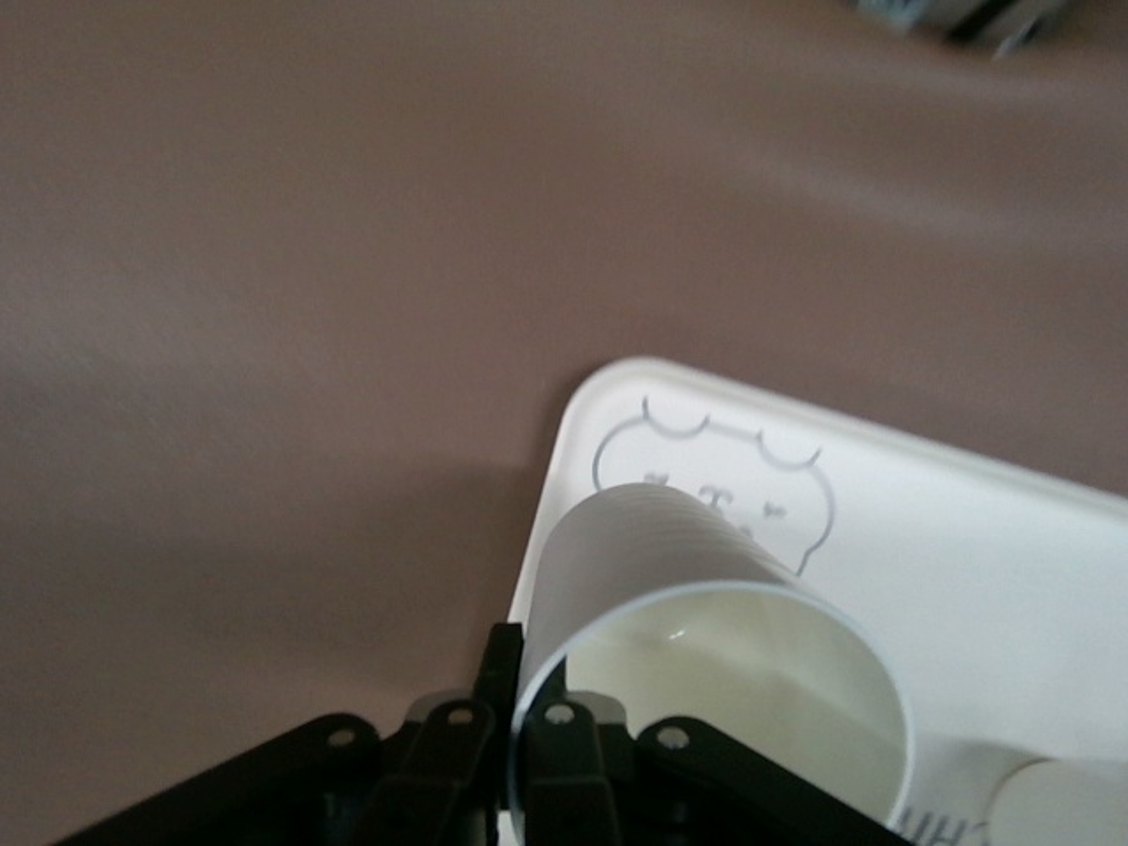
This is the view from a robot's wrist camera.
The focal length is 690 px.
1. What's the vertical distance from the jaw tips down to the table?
0.103 m
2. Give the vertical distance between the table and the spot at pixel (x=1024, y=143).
0.000 m
